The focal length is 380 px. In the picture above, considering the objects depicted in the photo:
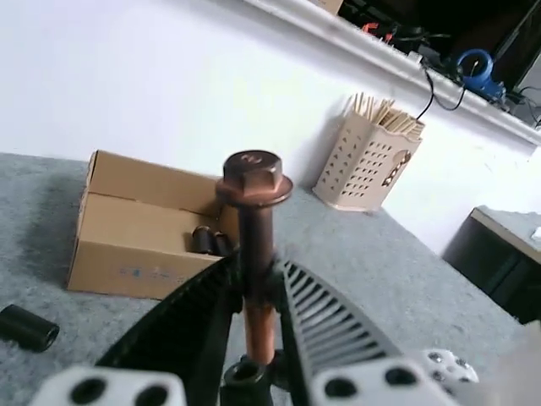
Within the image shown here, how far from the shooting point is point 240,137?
566 mm

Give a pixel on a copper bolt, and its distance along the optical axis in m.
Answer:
[254, 211], 0.102 m

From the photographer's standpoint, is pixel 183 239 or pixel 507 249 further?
pixel 507 249

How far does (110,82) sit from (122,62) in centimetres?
2.7

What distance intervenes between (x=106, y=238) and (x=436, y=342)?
365mm

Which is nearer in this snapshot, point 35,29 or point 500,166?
point 35,29

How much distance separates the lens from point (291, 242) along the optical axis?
49.5cm

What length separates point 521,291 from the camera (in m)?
1.106

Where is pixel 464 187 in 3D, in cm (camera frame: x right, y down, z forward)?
(48.5, -3.7, 95.2)

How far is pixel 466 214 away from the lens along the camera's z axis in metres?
1.036

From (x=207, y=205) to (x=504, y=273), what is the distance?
105.1 centimetres

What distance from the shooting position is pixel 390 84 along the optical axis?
67.4 centimetres

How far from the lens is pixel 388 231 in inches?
26.19

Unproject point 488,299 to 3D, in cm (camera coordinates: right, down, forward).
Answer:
(32.9, 14.7, 57.7)

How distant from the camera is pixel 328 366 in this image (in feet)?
0.266

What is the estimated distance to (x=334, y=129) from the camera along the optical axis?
65.9 cm

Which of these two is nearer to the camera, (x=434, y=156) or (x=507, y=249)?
(x=434, y=156)

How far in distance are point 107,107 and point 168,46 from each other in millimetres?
100
